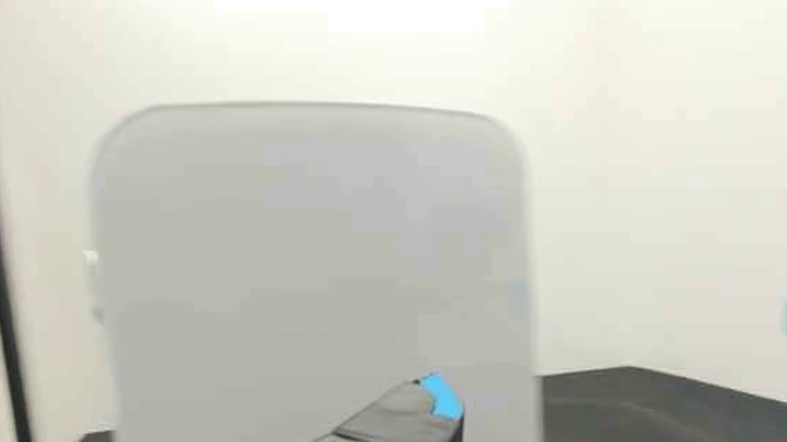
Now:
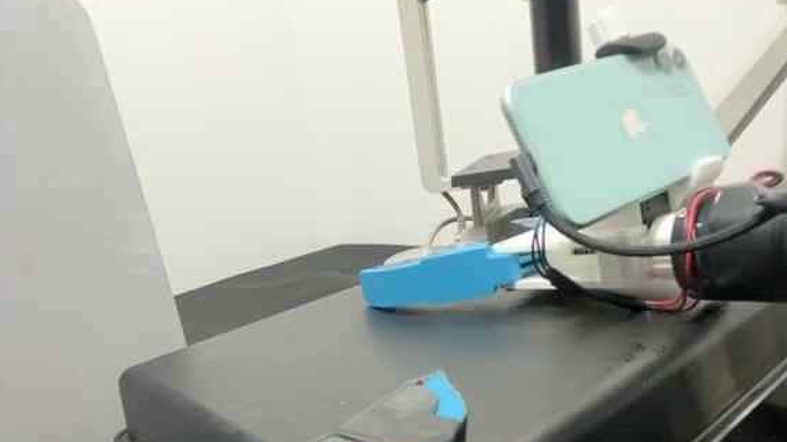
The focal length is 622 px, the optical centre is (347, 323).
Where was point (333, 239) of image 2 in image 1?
[626, 359]
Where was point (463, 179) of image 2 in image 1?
out of view
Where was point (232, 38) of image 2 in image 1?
[559, 146]
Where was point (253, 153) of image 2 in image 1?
[557, 258]
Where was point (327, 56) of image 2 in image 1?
[662, 169]
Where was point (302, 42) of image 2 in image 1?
[633, 153]
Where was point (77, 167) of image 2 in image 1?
[490, 308]
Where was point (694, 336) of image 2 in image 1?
out of view
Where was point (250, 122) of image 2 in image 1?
[560, 228]
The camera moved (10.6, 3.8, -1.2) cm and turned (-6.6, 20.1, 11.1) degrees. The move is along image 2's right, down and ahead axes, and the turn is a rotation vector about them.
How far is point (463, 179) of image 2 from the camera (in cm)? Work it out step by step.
In image 1: out of view, so can't triangulate
Depth ≈ 58.9 cm
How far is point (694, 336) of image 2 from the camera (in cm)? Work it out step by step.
In image 1: out of view, so can't triangulate
Depth ≈ 26.0 cm
